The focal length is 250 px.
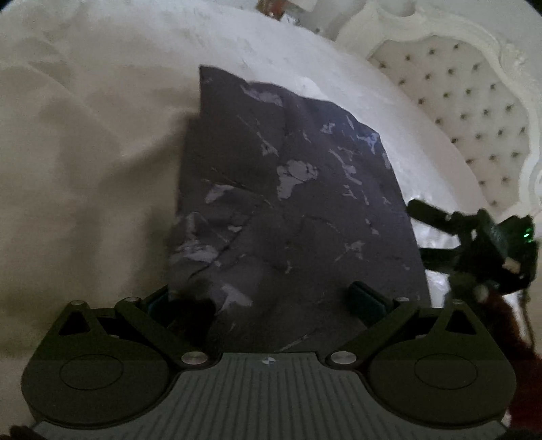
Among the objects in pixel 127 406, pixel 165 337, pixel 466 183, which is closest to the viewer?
pixel 127 406

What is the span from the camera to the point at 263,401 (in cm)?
5.0

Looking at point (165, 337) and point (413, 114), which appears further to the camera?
point (413, 114)

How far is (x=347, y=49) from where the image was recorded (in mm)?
1154

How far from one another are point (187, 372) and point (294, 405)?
30 millimetres

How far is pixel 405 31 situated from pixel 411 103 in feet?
1.638

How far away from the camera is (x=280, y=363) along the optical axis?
0.210ft

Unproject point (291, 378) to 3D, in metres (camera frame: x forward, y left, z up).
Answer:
(0.058, -0.007, -0.039)

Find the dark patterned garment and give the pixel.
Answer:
[291,209]

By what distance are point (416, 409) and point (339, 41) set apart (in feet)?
6.040

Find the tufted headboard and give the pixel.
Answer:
(474, 111)

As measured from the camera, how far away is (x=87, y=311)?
0.077 m

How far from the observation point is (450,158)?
3.283 ft

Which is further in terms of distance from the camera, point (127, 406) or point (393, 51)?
point (393, 51)

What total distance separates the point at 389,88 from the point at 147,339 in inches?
56.88

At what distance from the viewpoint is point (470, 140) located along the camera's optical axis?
1.060 metres

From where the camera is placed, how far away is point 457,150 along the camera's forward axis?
113.5 centimetres

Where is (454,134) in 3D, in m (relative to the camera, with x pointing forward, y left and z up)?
(1.116, -1.108, 0.552)

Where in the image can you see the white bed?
(84,170)

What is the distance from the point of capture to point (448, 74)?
0.981m
